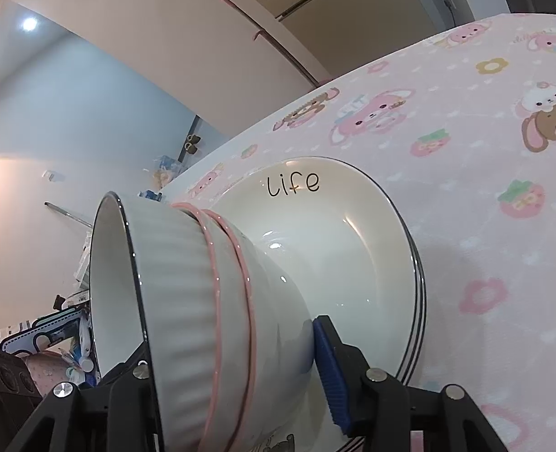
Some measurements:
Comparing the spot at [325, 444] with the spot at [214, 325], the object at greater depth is the spot at [325, 444].
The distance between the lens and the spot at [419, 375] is 11.8 centimetres.
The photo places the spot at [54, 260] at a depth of 168.1 centimetres.
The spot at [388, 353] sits 10.0 centimetres from the camera.
